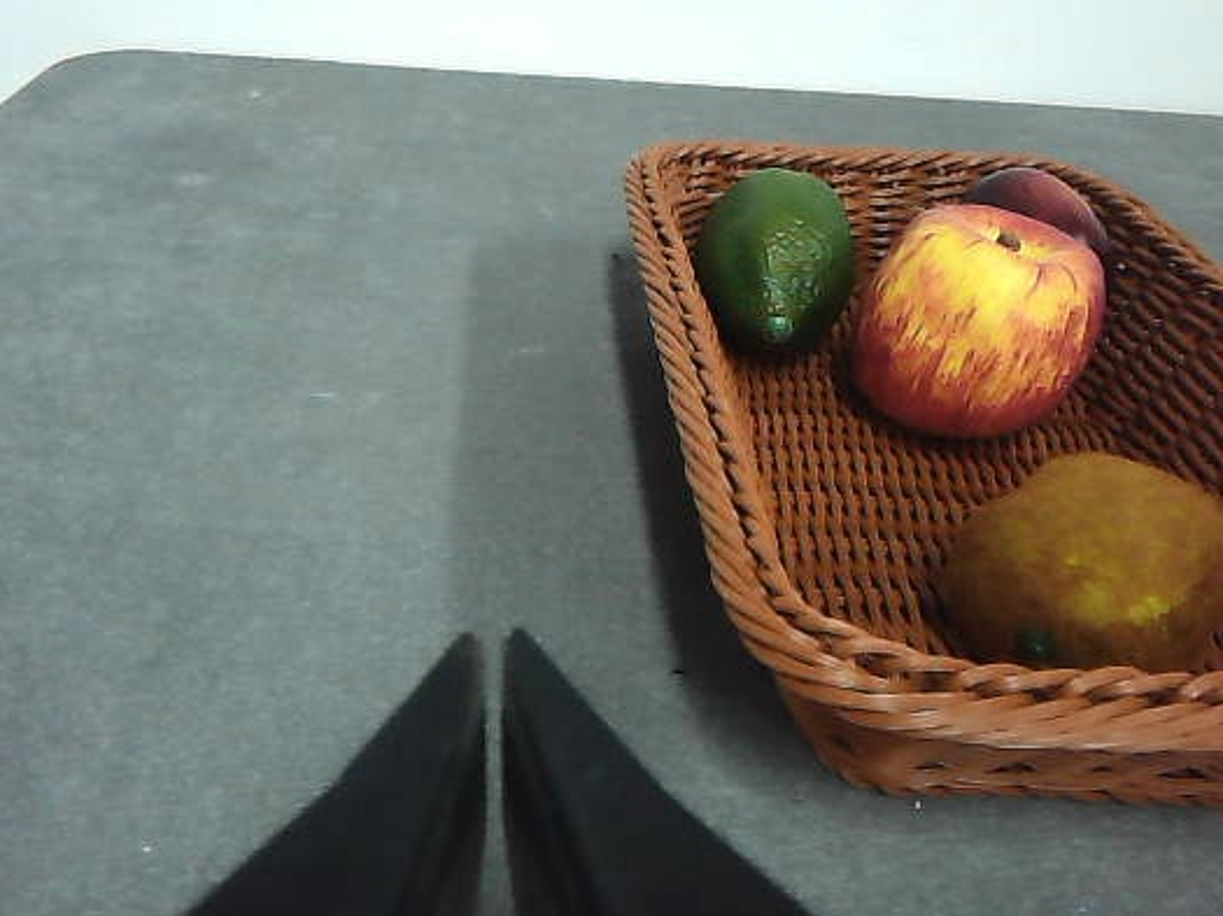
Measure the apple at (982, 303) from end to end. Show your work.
Physical span ≈ 7.5 cm
Endpoints: (934, 435), (1015, 213)
Apparent span = √((1015 - 934)² + (435 - 213)²) = 236 px
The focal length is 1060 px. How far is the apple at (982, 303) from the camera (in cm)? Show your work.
Distance from the camera = focal length × physical span / apparent span = 1060 × 7.5 / 236 = 33.7 cm
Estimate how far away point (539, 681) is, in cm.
10.7
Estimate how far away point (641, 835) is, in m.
0.079
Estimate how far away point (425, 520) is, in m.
0.317
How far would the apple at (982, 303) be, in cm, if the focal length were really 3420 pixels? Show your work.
Distance from the camera = focal length × physical span / apparent span = 3420 × 7.5 / 236 = 108.7 cm
